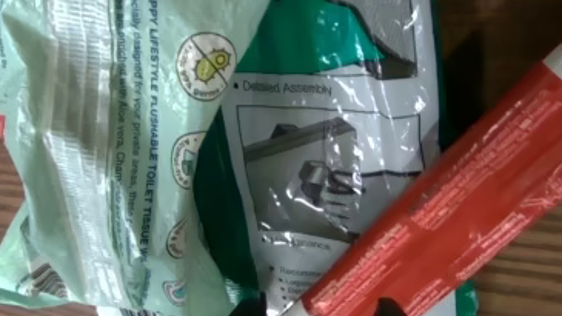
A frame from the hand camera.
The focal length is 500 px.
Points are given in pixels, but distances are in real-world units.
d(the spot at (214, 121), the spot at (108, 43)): 0.047 metres
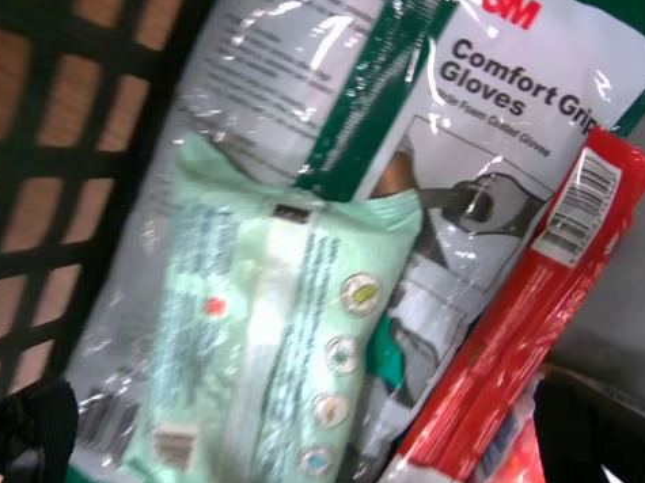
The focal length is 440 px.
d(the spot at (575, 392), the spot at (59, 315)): 0.168 metres
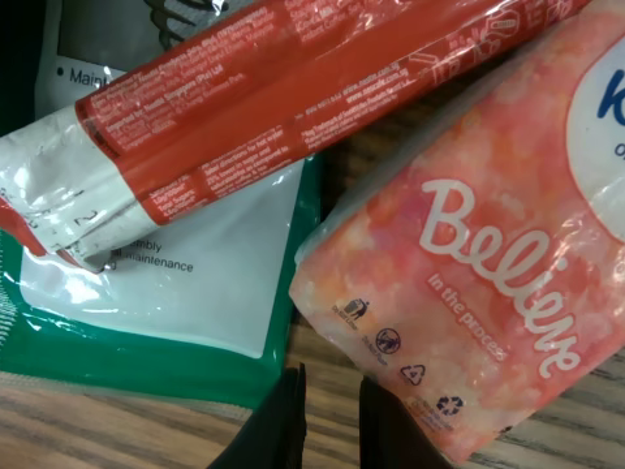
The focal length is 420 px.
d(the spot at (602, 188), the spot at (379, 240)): 0.038 metres
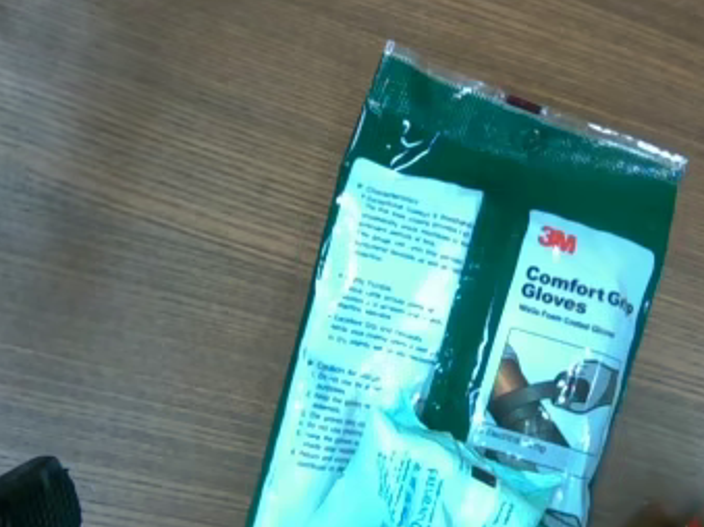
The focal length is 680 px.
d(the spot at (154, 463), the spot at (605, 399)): 0.169 metres
